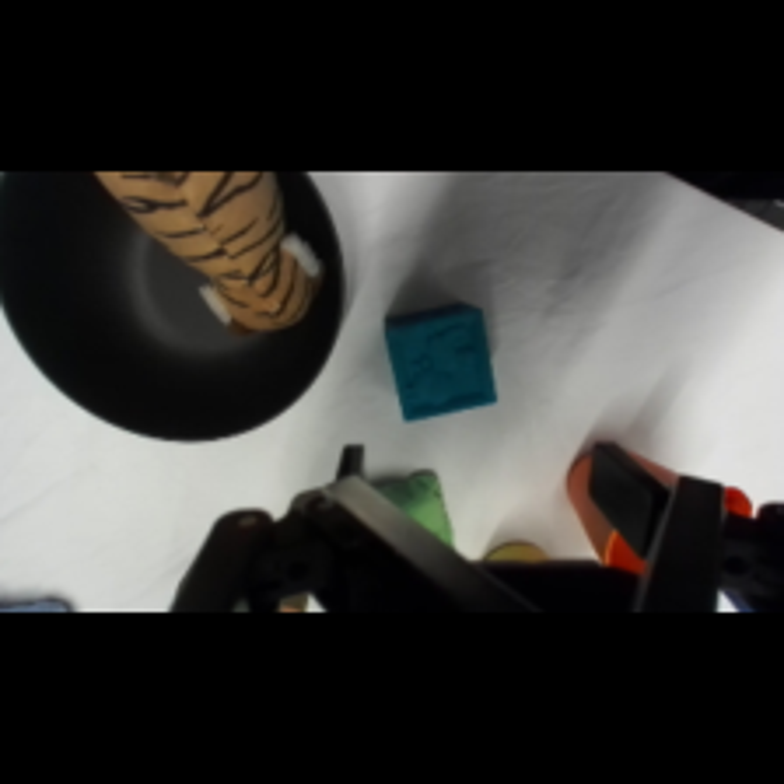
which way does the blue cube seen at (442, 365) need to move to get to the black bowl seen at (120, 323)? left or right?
left
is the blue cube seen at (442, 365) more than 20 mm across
yes
